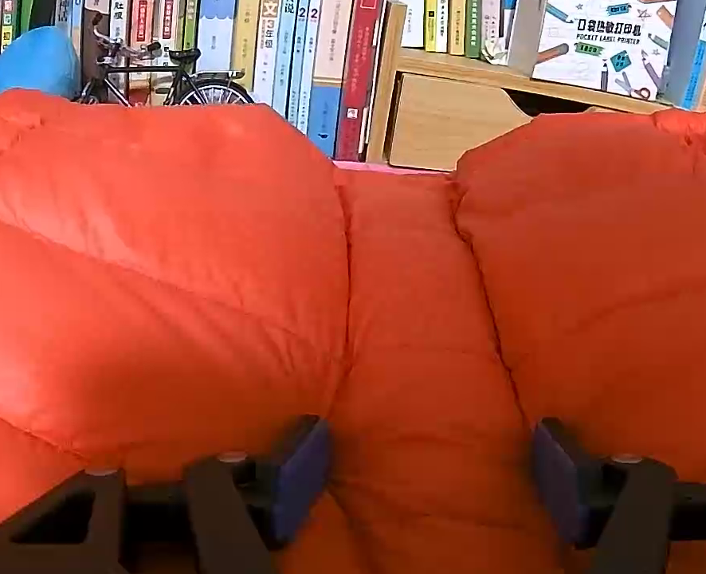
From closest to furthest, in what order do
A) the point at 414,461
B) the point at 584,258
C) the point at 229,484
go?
1. the point at 229,484
2. the point at 414,461
3. the point at 584,258

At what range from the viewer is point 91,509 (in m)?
0.09

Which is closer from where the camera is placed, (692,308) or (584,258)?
(692,308)

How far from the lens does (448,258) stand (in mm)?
191

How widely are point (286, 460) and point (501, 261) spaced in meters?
0.10

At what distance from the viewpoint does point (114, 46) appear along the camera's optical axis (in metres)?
0.38

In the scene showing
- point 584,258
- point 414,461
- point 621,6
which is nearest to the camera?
point 414,461

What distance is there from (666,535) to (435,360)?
8.8cm

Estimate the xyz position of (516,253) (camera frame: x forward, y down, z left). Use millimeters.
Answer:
(176, -10, -49)

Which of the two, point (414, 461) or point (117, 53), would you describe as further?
point (117, 53)

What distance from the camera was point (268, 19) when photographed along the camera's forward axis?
0.40m

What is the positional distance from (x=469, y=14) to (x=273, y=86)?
0.537 feet

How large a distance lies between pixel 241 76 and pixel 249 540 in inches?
15.82

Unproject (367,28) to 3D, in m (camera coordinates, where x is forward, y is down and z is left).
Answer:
(0.378, -0.175, -0.006)

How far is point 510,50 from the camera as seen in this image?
42.7cm

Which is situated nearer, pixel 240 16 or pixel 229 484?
pixel 229 484

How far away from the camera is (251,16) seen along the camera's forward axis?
1.325 ft

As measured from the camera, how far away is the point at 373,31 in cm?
37.7

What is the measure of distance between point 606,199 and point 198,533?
15.4 cm

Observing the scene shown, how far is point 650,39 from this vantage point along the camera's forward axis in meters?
0.38

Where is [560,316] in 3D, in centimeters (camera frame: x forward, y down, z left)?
(15.0, 0.8, -5.4)

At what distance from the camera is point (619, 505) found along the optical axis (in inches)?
3.07

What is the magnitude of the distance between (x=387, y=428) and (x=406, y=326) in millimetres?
35
